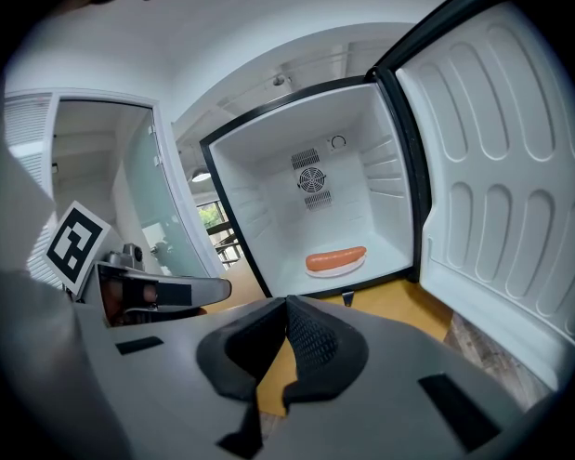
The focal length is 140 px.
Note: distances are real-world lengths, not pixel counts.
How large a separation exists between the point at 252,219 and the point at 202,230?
102.7 cm

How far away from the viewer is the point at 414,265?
260 mm

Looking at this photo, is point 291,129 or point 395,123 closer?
point 395,123

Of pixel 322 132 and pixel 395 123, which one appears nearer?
pixel 395 123

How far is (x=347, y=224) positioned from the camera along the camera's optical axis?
0.468 metres

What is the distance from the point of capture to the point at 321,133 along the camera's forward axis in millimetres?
367

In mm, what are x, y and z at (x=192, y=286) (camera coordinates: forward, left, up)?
(111, 88, -53)

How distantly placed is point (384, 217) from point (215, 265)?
1308mm

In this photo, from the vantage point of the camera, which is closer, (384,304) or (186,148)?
(384,304)

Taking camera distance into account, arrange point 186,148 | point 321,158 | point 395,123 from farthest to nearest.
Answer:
point 186,148 > point 321,158 > point 395,123

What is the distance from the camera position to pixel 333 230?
483 mm

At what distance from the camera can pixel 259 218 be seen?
0.386m

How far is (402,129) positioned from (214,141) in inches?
14.16

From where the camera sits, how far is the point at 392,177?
255mm

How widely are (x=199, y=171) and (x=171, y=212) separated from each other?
8.605 ft

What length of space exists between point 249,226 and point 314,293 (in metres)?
0.231

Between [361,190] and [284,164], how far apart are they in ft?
0.890

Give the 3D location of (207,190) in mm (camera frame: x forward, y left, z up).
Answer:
(3573, 2271, 1128)

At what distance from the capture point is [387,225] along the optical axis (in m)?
0.348

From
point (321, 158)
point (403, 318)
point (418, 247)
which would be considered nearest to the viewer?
point (403, 318)

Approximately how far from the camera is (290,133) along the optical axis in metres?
0.317

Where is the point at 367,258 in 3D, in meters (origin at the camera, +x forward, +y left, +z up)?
(0.353, -0.222, -0.081)

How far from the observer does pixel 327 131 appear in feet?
1.181
